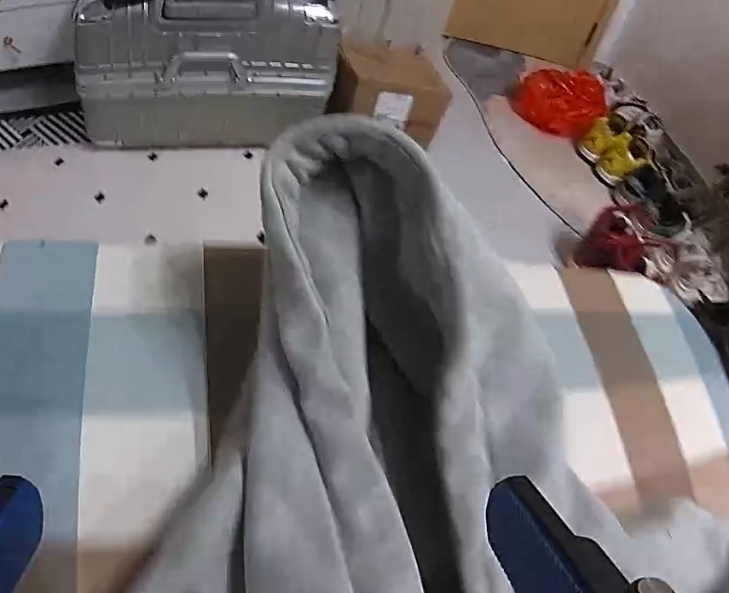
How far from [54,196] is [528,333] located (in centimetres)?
83.0

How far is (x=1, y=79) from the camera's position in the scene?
3.005 feet

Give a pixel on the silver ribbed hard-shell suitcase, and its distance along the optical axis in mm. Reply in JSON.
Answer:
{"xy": [207, 70], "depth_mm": 823}

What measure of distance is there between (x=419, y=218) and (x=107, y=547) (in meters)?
0.200

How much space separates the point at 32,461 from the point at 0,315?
0.269 ft

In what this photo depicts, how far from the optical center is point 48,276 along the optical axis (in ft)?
0.781

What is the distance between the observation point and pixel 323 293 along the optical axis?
23.0 cm

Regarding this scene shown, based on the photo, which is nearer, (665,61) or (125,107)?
(125,107)

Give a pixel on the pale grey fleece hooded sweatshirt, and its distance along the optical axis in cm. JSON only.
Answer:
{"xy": [348, 475], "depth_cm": 18.4}

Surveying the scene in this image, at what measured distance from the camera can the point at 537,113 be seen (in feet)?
4.359

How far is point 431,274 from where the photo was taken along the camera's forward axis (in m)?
0.243

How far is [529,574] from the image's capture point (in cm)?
8.9

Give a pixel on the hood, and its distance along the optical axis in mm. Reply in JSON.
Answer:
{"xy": [348, 228], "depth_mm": 240}

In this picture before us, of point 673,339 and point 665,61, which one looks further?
point 665,61

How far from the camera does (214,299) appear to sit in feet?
0.855

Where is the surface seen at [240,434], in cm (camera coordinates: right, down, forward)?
(-4.9, 5.5, 20.0)

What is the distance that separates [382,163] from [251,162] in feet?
2.505

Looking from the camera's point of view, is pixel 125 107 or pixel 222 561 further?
pixel 125 107

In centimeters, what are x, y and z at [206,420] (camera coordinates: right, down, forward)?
(-6.9, 5.5, 22.1)

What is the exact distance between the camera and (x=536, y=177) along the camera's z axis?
119.1 cm
